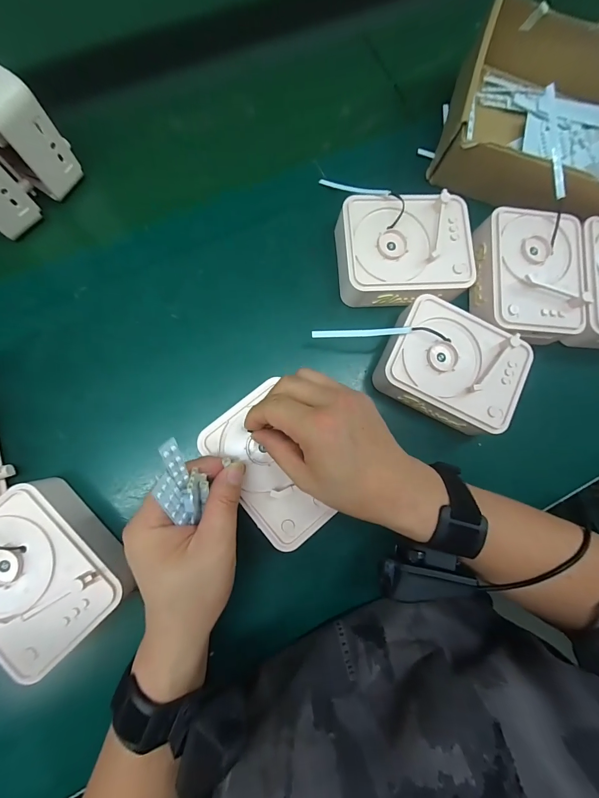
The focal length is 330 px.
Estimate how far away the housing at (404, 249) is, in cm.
32.8
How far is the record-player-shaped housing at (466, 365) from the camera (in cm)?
32.7
